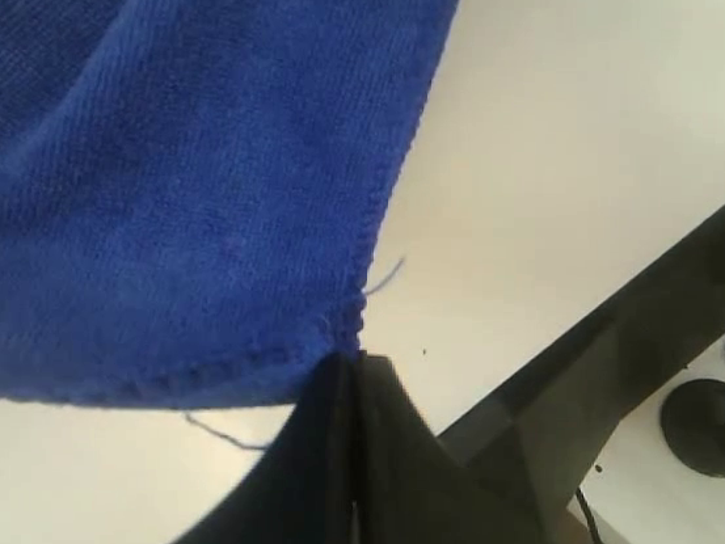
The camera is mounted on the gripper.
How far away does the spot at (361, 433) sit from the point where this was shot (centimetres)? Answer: Maybe 9 centimetres.
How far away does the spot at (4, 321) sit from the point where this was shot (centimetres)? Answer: Maybe 13 centimetres.
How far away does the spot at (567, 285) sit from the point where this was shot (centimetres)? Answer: Maybe 24 centimetres.
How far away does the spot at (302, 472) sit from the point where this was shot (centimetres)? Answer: Maybe 8 centimetres.
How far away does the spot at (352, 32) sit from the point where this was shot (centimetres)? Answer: Maybe 14 centimetres.
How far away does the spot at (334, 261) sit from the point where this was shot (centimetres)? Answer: Maybe 15 centimetres.
